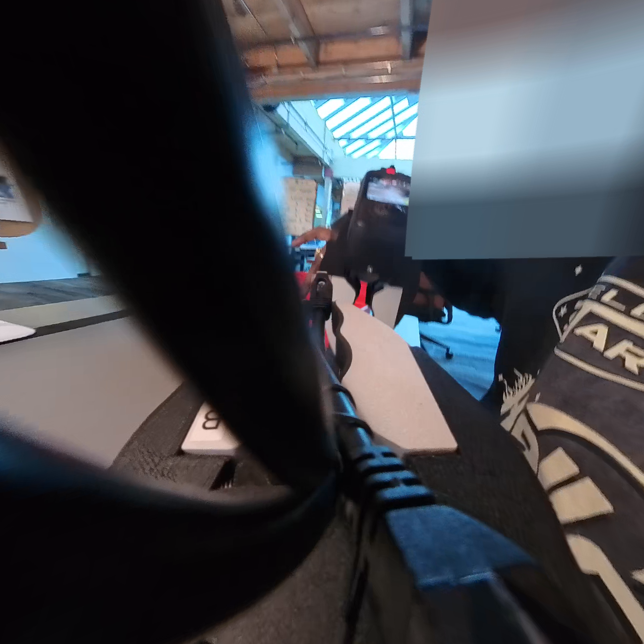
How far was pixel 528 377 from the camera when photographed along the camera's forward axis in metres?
0.282

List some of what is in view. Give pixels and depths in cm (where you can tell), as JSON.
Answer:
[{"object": "black ethernet cord", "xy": [343, 400]}, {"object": "booted plug", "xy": [320, 296], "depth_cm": 13.0}]

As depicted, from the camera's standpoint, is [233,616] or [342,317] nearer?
[233,616]

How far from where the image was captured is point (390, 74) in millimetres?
3542

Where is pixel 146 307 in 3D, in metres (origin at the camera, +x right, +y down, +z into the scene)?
(-0.023, -0.002, 0.035)

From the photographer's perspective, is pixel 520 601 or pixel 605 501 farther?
pixel 605 501

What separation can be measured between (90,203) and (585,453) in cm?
24.0

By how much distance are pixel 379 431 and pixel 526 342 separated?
30.0 centimetres

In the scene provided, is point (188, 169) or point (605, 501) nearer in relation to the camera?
point (188, 169)

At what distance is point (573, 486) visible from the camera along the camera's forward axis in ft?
0.519

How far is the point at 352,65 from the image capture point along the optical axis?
11.932ft

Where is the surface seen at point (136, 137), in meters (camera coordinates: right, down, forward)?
(-0.022, -0.022, 0.032)

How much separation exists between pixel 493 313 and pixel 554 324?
0.134m

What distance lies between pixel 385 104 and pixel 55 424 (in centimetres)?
592.8

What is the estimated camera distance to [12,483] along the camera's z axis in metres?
0.031

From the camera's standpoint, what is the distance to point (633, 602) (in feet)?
0.381

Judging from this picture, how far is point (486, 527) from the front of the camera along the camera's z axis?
4.7 centimetres

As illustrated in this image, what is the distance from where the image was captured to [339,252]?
0.813ft
